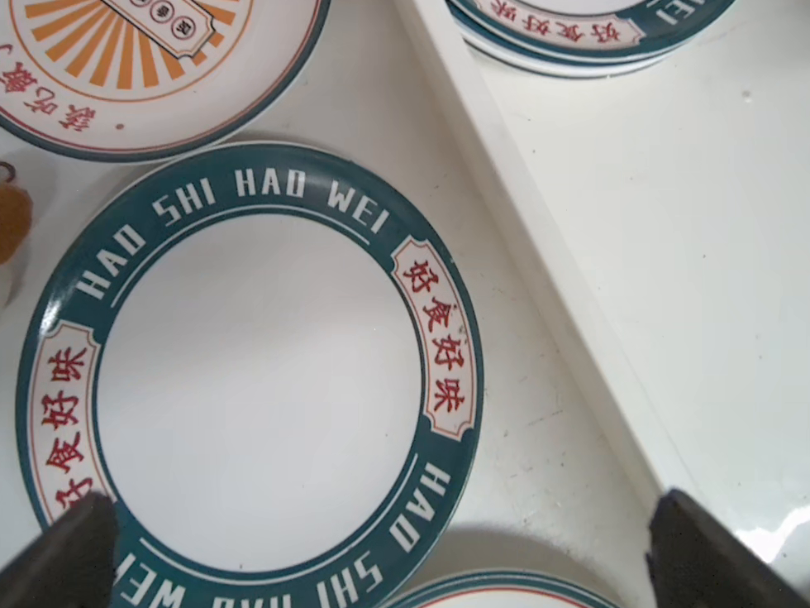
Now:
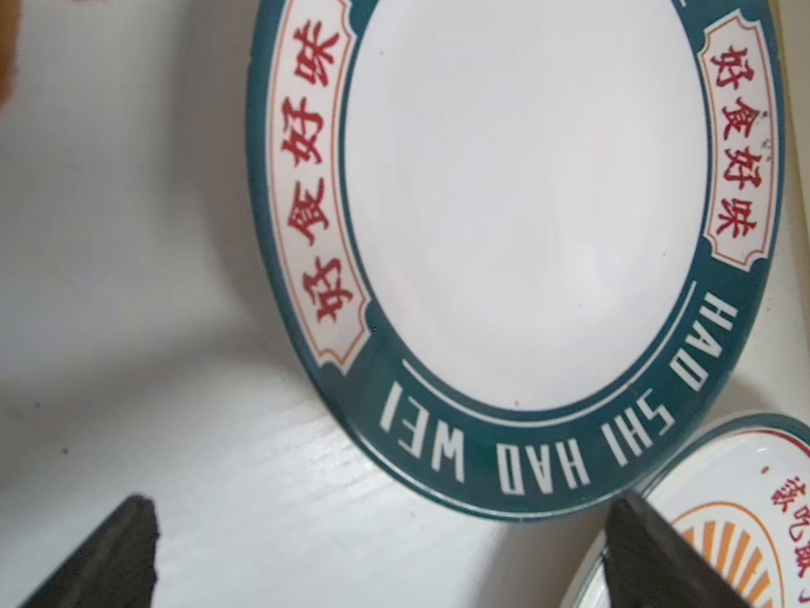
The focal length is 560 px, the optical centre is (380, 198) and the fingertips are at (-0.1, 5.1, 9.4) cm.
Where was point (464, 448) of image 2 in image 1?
[182, 600]
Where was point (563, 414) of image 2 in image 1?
[282, 575]
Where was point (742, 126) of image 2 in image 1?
[441, 318]
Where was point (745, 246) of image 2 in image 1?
[456, 418]
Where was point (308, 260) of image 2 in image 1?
[63, 482]
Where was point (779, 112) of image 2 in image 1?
[464, 303]
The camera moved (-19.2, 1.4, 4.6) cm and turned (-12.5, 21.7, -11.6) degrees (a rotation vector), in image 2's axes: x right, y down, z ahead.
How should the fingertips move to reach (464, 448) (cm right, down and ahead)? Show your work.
In image 1: (182, 600)
Lens distortion: small
Corrected for the turn = (182, 600) rotated by (12.5, -21.7, 11.6) degrees = (-142, 439)
Parallax in x = -142 - 464 = -606 px
Pixels from centre = -142 - 380 = -522 px
Depth = (focal length × move right - pixels from centre × move ahead) / parallax = (560 × (-19.2) - (-522) × 4.6) / (-606) = (-10752 - (-2401.2)) / (-606) = -8350.8 / (-606) = 13.8 cm
Right of the camera ≈ 2.1 cm
Down from the camera ≈ 5.8 cm
From the fingertips = (right, down, depth) - fingertips = (2.1, 5.8, 13.8) - (-0.1, 5.1, 9.4) = (2.2, 0.7, 4.4) cm
Between the fingers? no
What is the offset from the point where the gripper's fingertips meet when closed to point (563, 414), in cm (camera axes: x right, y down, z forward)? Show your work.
In image 1: (282, 575)
Lens distortion: small
Corrected for the turn = (282, 575) rotated by (12.5, -21.7, 11.6) degrees = (-7, 415)
Parallax in x = -7 - 563 = -570 px
Pixels from centre = -7 - 380 = -387 px
Depth = (focal length × move right - pixels from centre × move ahead) / parallax = (560 × (-19.2) - (-387) × 4.6) / (-570) = (-10752 - (-1780.2)) / (-570) = -8971.8 / (-570) = 15.7 cm
Right of the camera ≈ 5.2 cm
Down from the camera ≈ 5.7 cm
From the fingertips = (right, down, depth) - fingertips = (5.2, 5.7, 15.7) - (-0.1, 5.1, 9.4) = (5.3, 0.6, 6.3) cm
Between the fingers? no
